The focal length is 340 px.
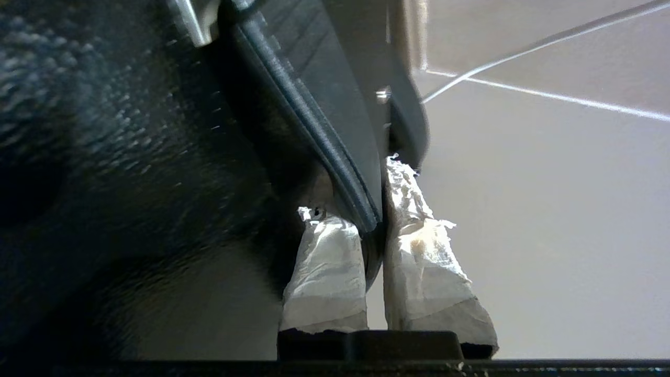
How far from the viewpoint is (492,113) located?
1.525 feet
